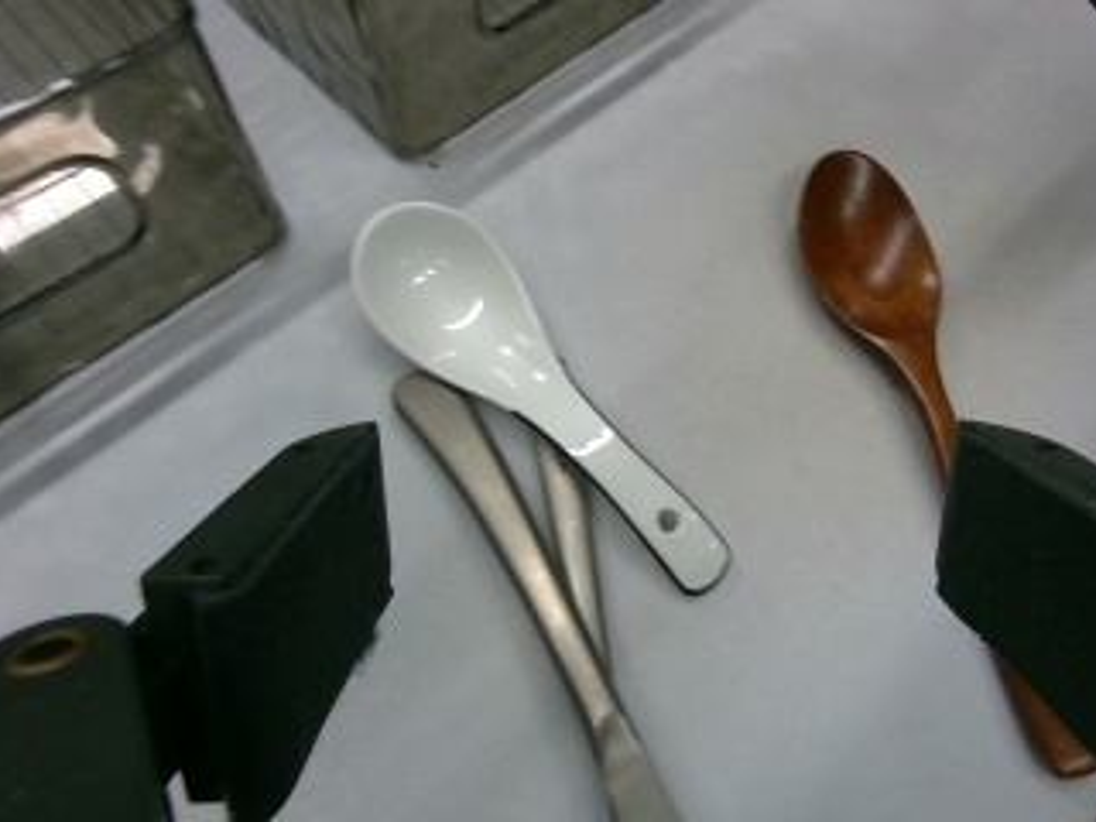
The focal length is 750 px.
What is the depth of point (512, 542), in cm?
19.0
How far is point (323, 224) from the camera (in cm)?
23.3
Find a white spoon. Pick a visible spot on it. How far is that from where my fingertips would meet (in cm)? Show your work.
Where the fingertips would meet: at (669, 461), depth ≈ 11.4 cm
White spoon: at (436, 282), depth ≈ 21.1 cm
Forward = object depth - fingertip depth = 21.1 - 11.4 = 9.7 cm
Right of the fingertips ≈ -5.8 cm
Down from the fingertips ≈ -4.4 cm
Straight-line distance = √(forward² + right² + down²) = √(9.7² + (-5.8)² + (-4.4)²) = 12.1 cm
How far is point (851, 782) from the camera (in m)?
0.179
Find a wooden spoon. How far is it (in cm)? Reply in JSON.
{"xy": [861, 231], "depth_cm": 22.2}
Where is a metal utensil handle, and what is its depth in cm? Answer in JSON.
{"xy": [443, 419], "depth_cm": 20.3}
